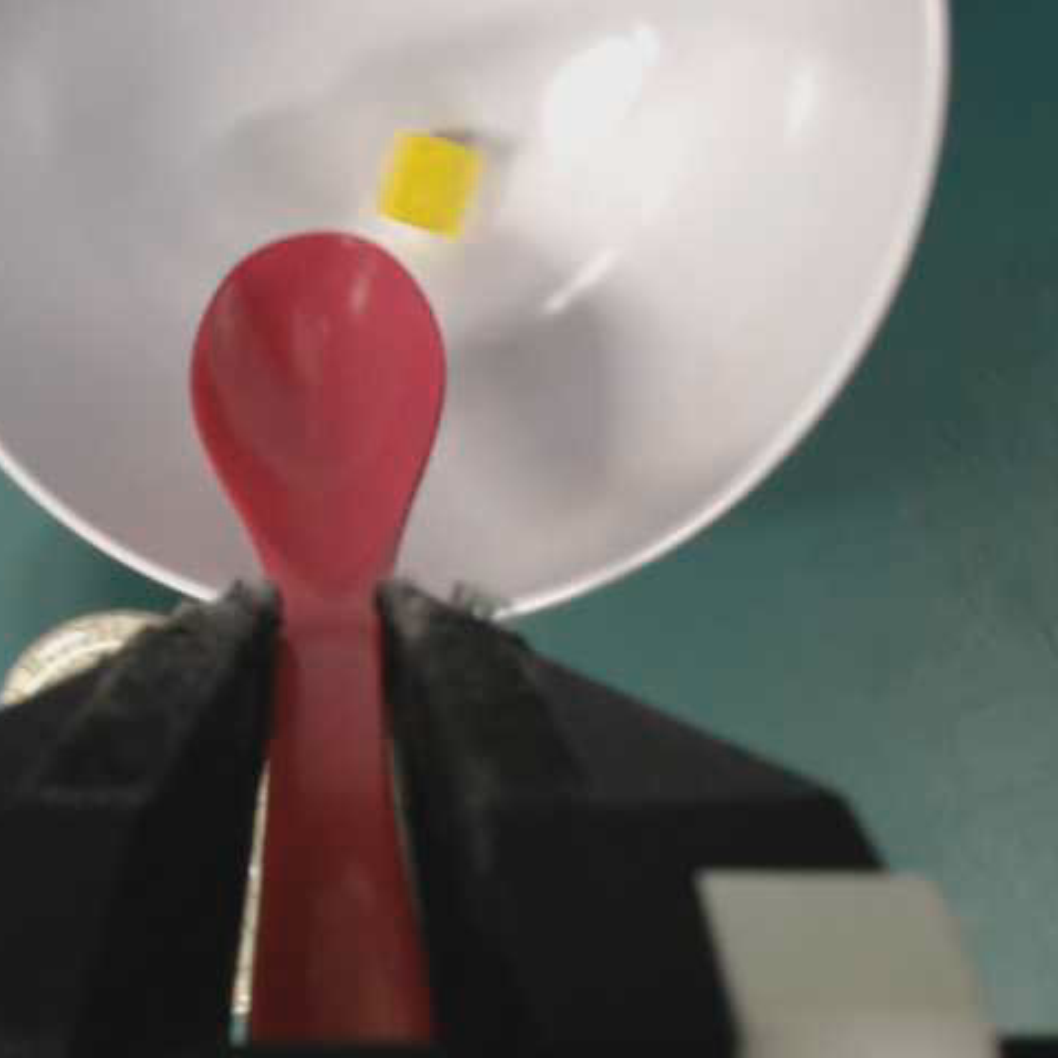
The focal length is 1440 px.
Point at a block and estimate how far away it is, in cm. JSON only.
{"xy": [430, 182], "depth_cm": 24.0}
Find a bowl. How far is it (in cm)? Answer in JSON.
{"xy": [713, 286], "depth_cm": 22.0}
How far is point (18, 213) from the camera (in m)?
0.230
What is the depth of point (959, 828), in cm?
28.7
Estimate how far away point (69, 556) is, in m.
0.298
